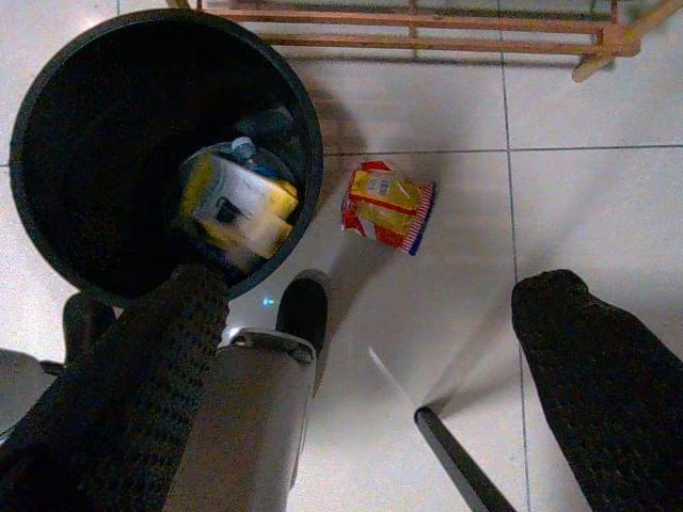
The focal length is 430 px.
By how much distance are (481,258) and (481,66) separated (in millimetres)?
280

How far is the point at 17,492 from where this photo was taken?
0.059 meters

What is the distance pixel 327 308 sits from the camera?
0.600 meters

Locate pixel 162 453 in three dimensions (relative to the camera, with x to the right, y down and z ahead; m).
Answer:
(-0.029, 0.034, 0.071)

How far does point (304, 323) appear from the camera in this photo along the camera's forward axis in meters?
0.577

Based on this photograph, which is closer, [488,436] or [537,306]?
[537,306]

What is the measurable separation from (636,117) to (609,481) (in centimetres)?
72.6

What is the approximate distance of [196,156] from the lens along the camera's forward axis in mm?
603

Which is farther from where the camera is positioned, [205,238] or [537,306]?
[205,238]

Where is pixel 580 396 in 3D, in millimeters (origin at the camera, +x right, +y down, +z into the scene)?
(42, 26, 76)

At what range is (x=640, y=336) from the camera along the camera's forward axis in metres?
0.070

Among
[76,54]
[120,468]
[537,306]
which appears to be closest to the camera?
[120,468]

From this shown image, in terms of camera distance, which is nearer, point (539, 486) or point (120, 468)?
point (120, 468)

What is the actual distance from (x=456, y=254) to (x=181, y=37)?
429mm

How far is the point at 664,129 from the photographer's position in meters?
0.635

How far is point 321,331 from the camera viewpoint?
58.9cm

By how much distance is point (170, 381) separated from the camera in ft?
0.241

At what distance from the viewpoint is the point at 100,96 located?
0.410 metres

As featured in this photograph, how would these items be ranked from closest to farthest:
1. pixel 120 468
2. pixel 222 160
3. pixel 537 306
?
pixel 120 468
pixel 537 306
pixel 222 160

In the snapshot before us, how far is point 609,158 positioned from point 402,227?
0.329 metres

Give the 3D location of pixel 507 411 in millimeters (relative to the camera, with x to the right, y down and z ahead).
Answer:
(234, 225, 604)

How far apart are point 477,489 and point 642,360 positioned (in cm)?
36.5

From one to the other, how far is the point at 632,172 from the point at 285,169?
0.506 m
